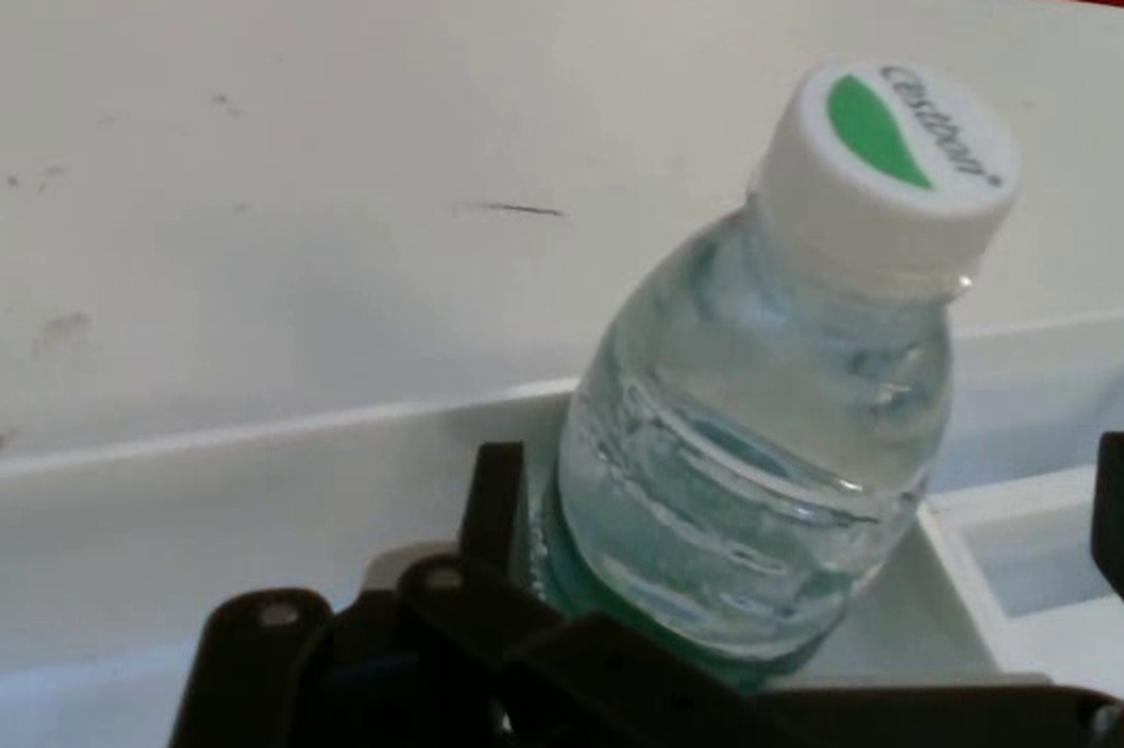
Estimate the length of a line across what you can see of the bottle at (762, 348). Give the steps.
Real size: about 5.2 cm
Endpoints: (635, 290), (943, 430)
Size in the image = sqrt((943 - 635)^2 + (430 - 290)^2) = 338 px
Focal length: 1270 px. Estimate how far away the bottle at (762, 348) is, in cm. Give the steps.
Distance = focal length * real size / size in the image = 1270 * 5.2 / 338 = 19.5 cm
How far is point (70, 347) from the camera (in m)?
0.349
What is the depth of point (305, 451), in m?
0.254
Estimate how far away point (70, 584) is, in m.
0.261
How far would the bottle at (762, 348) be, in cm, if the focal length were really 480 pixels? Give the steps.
Distance = focal length * real size / size in the image = 480 * 5.2 / 338 = 7.4 cm
